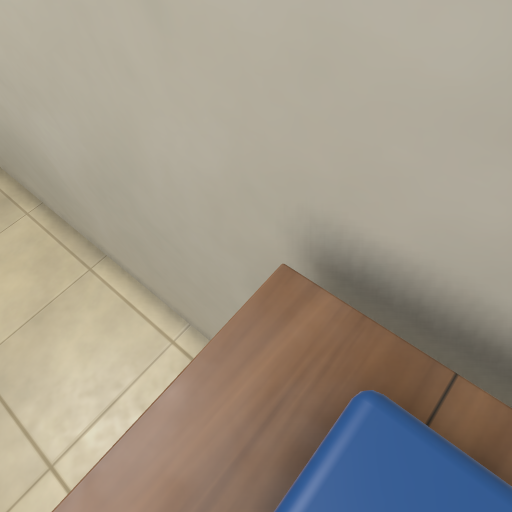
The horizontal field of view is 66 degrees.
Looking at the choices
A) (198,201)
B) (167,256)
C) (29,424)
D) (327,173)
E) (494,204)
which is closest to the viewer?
(494,204)

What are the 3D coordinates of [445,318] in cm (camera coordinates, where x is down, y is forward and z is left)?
(3.5, 22.1, -10.7)

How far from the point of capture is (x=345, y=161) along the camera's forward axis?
189 millimetres

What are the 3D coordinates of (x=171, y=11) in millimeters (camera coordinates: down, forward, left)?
(-124, 198, 43)

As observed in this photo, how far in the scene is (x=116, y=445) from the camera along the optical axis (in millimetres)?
188

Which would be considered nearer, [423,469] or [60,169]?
[423,469]

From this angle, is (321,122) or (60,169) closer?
(321,122)

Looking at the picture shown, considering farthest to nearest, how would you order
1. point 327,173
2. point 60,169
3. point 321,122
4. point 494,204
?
point 60,169 → point 327,173 → point 321,122 → point 494,204

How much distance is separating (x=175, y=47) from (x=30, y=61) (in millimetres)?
256

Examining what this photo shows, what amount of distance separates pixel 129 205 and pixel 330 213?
0.349m

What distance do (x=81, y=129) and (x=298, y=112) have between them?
32.3cm

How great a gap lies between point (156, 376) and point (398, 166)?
2.341 ft

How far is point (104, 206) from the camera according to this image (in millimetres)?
605

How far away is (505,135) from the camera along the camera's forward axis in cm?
13.0

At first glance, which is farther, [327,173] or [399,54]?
[327,173]

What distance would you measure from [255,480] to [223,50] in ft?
0.667

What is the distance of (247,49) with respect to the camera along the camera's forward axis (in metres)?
0.181

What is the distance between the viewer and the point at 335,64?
6.11 inches

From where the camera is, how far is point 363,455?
0.123 m

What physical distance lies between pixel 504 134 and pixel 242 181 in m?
0.166

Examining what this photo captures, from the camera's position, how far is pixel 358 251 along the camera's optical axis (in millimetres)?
233

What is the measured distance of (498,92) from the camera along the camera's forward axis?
0.403 feet

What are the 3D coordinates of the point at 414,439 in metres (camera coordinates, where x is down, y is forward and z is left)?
(0.059, 0.124, -0.051)
